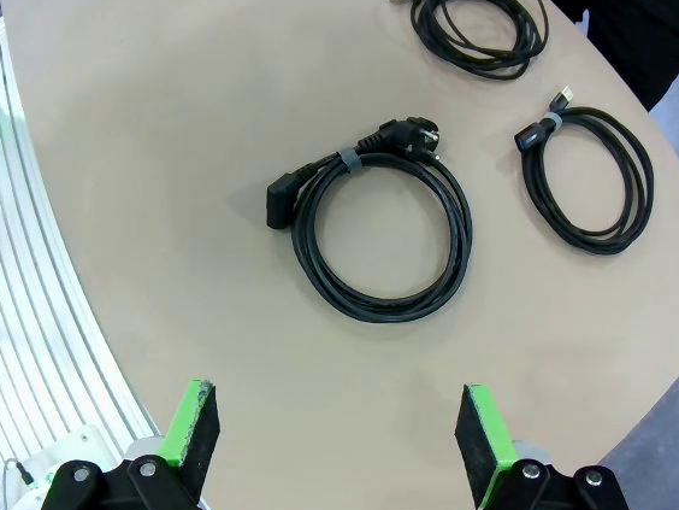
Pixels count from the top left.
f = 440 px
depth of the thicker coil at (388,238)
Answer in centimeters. 36.3 cm
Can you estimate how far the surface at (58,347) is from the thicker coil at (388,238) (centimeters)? 44.8 cm
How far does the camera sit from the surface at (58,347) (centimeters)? 48.2 cm
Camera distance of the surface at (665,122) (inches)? 55.6 in
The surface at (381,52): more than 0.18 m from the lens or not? yes
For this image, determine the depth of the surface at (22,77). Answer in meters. 0.404 m
